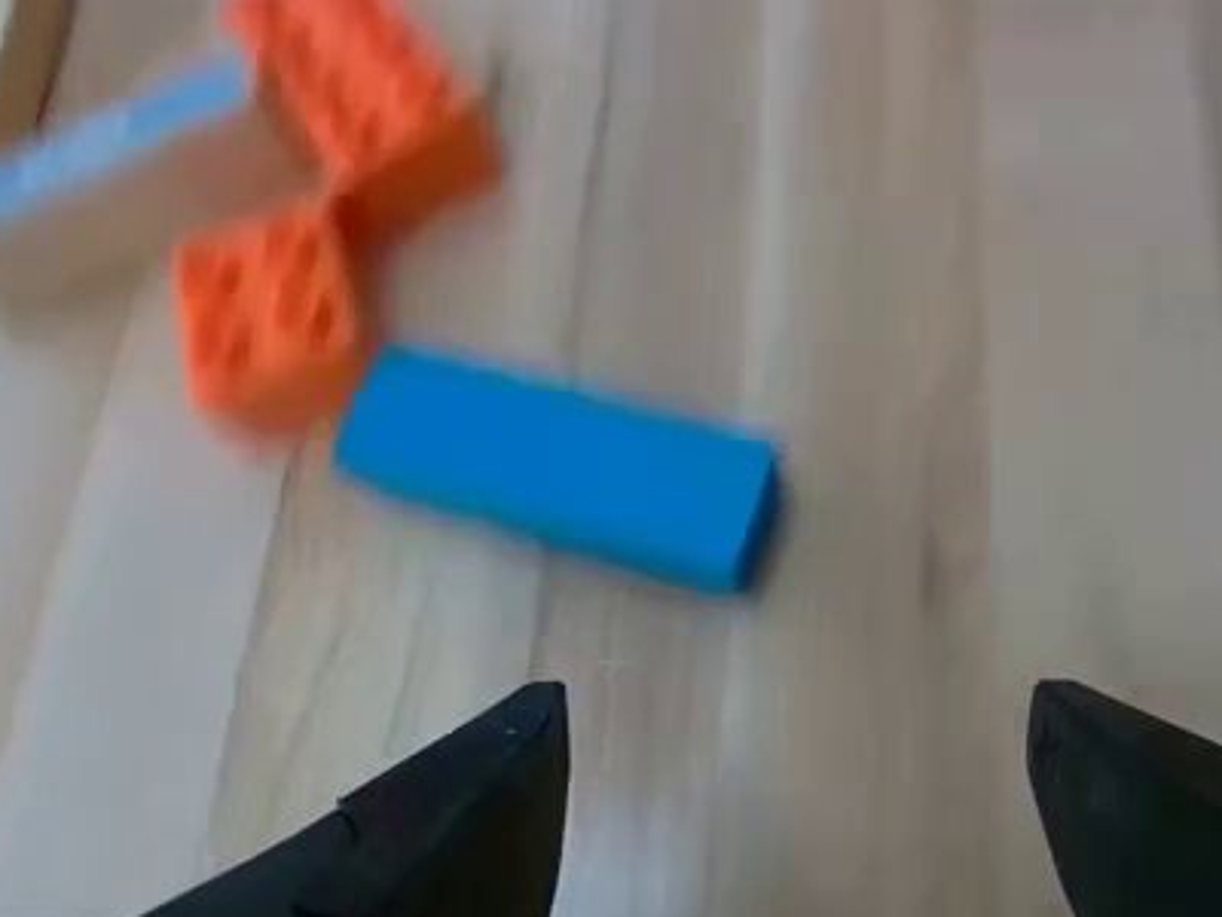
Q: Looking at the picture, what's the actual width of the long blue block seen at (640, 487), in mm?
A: Somewhere near 26 millimetres.
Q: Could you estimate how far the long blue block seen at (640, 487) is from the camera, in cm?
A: About 16.2 centimetres.
